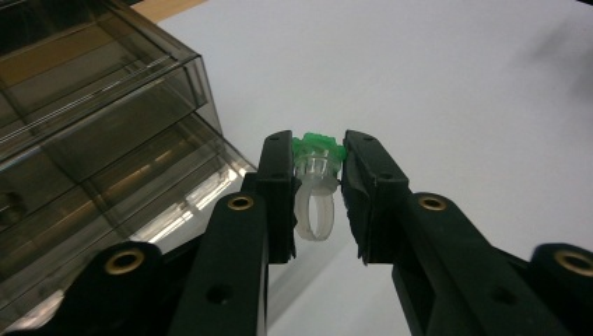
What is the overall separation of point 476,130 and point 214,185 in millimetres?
227

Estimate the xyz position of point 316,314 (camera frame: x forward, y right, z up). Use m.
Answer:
(0.181, 0.012, -0.087)

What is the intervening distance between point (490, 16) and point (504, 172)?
9.55 inches

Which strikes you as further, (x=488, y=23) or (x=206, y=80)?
(x=488, y=23)

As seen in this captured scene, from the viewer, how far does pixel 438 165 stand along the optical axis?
24.3 centimetres

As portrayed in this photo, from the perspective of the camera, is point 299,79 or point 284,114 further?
point 299,79

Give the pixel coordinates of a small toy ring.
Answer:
(316,188)

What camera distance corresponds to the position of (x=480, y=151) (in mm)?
251

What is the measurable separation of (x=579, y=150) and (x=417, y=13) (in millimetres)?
231

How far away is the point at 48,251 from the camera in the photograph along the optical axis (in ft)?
0.51

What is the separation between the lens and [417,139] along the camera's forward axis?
0.849 ft

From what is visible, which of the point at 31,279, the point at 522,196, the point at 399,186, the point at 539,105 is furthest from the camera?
the point at 539,105

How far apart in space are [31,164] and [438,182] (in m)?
0.25

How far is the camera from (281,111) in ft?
0.91

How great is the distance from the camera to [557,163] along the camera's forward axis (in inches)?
9.65

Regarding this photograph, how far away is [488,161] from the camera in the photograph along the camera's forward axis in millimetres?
246

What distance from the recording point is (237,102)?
28.2 cm

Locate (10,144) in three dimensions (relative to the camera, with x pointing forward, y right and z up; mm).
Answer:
(119, -113, 9)
